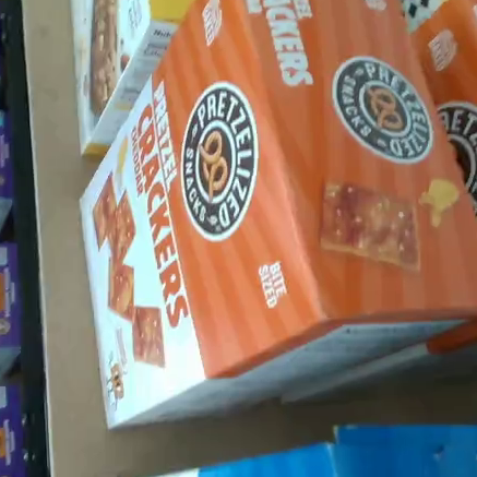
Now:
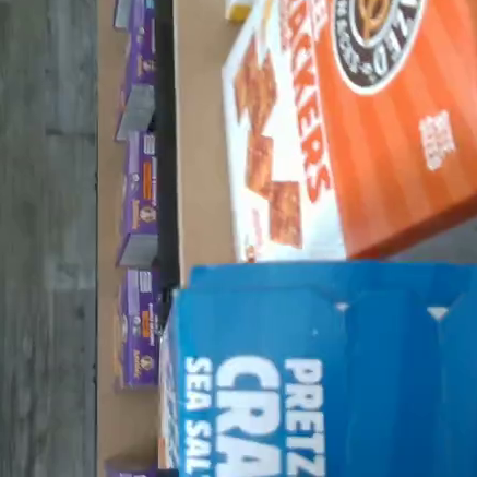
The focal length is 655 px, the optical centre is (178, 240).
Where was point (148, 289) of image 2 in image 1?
[3, 405]
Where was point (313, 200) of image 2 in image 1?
[173, 325]
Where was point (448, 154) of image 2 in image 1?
[282, 295]
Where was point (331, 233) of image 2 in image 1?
[191, 355]
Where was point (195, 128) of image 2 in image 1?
[58, 253]
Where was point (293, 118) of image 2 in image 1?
[151, 252]
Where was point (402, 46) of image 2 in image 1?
[240, 206]
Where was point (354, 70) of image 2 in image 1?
[202, 219]
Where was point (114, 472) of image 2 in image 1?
out of view
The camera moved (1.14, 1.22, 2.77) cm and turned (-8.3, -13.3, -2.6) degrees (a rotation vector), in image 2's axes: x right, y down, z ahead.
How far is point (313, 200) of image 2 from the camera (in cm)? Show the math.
Same point in image 1: (173, 325)
Lens distortion: small
Corrected for the turn = (173, 325) rotated by (8.3, 13.3, 2.6) degrees = (325, 233)
Parallax in y = 233 - 200 = 33 px
Pixels from centre = 233 - 240 = -7 px
Depth = (focal length * move down - pixels from centre * move ahead) / parallax = (655 * 1.22 - (-7) * 2.77) / 33 = (799.1 - (-19.39)) / 33 = 818.49 / 33 = 24.8 cm
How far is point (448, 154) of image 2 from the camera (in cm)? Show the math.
Same point in image 1: (282, 295)
Lens distortion: small
Corrected for the turn = (282, 295) rotated by (8.3, 13.3, 2.6) degrees = (446, 209)
Parallax in y = 209 - 154 = 55 px
Pixels from centre = 209 - 240 = -31 px
Depth = (focal length * move down - pixels from centre * move ahead) / parallax = (655 * 1.22 - (-31) * 2.77) / 55 = (799.1 - (-85.87)) / 55 = 884.97 / 55 = 16.1 cm
